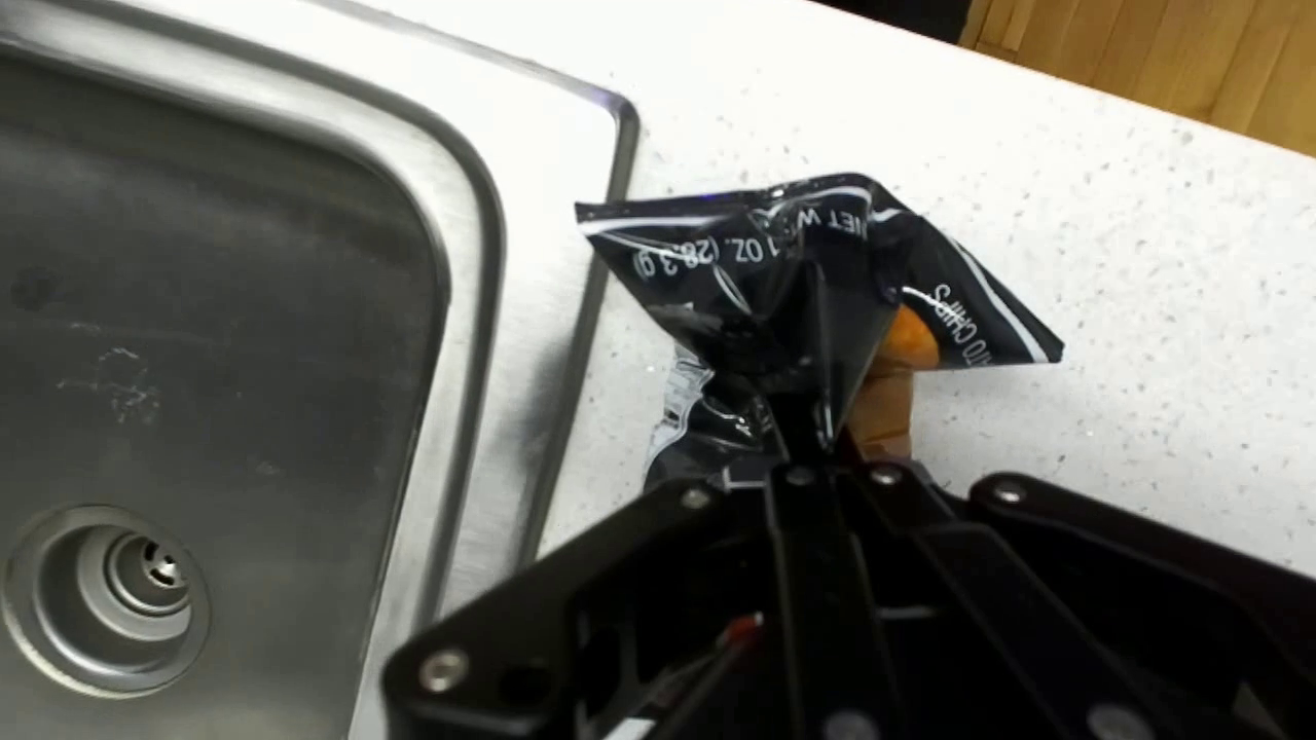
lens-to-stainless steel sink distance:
37.7 centimeters
